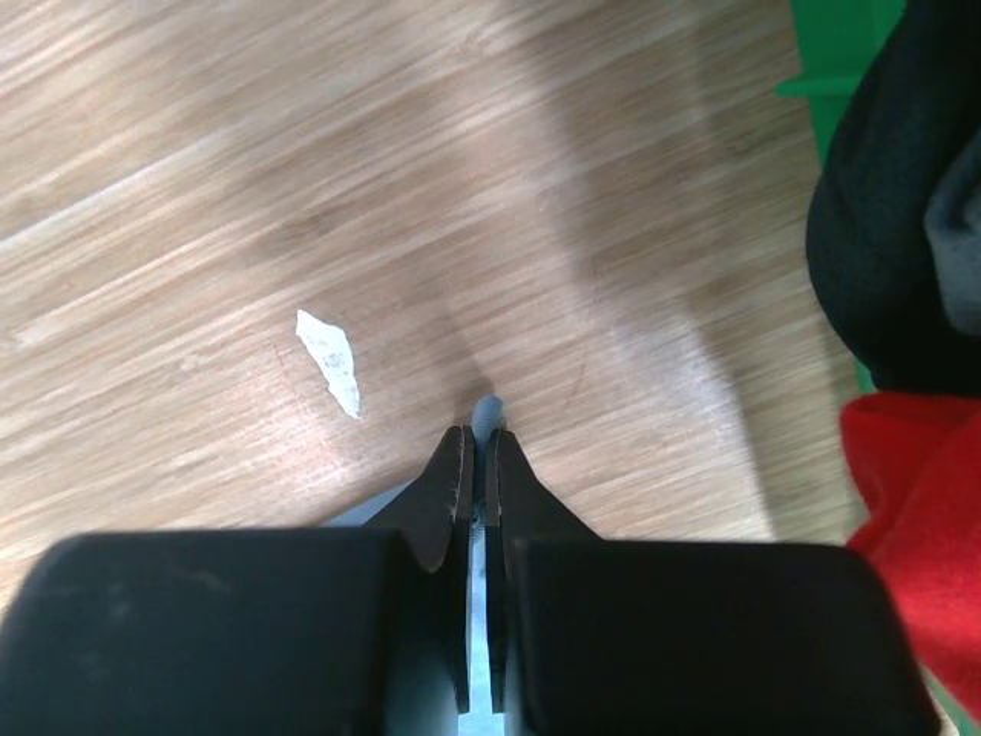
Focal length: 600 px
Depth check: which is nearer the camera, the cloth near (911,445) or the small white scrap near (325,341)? I'd say the cloth.
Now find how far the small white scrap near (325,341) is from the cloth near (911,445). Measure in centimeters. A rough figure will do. About 11cm apart.
